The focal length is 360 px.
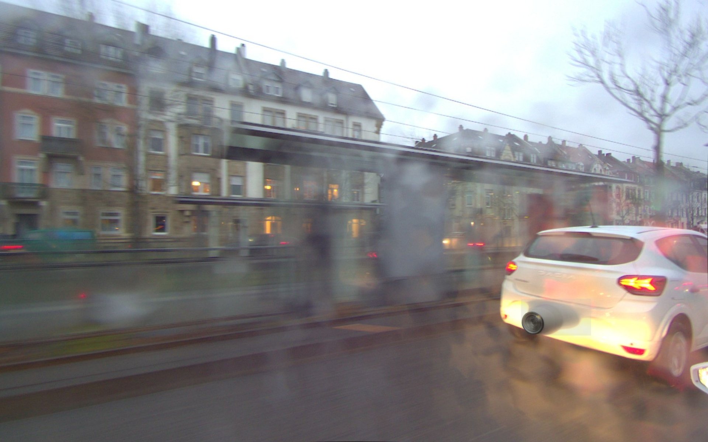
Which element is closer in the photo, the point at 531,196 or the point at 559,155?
the point at 531,196

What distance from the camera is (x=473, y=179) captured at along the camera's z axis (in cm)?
656

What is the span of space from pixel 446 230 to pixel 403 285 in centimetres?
121

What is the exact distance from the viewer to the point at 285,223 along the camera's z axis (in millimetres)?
4873

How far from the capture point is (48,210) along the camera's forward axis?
94.0 feet

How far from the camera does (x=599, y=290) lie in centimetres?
315

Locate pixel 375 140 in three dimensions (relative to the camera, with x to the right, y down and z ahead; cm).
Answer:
(30, -125, 567)

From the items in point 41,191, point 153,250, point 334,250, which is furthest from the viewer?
point 41,191

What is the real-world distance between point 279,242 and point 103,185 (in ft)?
108

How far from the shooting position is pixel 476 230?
808cm

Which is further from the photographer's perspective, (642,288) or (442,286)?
(442,286)

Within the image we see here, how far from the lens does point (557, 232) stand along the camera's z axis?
375cm

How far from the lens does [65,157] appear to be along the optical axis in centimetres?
2919

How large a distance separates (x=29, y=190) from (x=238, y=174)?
15.9 metres

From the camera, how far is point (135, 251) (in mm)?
13833

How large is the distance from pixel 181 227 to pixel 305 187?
3195 cm

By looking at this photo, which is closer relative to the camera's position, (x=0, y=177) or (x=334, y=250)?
(x=334, y=250)

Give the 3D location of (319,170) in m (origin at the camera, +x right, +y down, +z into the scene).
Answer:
(-0.54, -0.74, 5.23)

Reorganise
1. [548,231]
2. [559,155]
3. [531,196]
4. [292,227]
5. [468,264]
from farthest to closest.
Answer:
[559,155]
[531,196]
[468,264]
[292,227]
[548,231]

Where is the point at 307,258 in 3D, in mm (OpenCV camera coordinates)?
(-753, 511, 5586)

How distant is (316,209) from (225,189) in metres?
32.3

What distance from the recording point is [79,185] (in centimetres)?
2960

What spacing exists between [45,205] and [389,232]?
3356cm
